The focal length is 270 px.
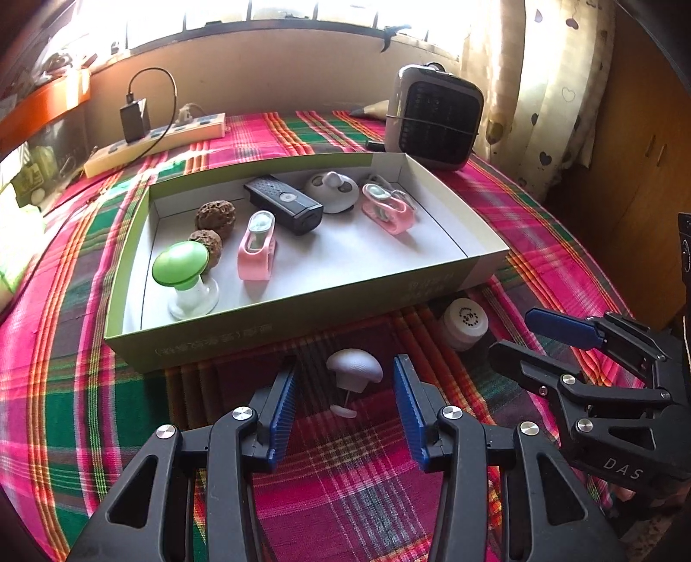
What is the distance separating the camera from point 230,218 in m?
0.17

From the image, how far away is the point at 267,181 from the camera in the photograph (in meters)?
0.19

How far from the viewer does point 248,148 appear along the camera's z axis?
0.29 meters

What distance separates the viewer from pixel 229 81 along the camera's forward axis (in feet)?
1.25

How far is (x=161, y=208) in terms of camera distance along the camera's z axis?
6.97 inches

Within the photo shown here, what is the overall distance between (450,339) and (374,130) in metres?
0.40

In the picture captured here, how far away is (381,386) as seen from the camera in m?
0.13

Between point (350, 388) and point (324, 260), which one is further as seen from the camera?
point (324, 260)

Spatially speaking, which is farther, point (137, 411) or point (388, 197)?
point (388, 197)

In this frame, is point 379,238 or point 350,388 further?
point 379,238

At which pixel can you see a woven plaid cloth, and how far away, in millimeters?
(540,242), 248 millimeters

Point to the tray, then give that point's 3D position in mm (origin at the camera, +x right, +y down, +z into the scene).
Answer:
[302,320], at (-20, 12, 125)

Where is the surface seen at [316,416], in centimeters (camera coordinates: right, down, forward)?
(-1.4, 5.7, 11.4)

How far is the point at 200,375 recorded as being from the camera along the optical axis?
4.58 inches

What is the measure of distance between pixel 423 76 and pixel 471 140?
0.10 meters

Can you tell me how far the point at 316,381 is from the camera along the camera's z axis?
125 millimetres

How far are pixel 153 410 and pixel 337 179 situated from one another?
0.20 metres

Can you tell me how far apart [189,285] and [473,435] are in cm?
14.2

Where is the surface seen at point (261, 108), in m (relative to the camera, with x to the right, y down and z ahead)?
(-0.180, -0.401, 0.453)
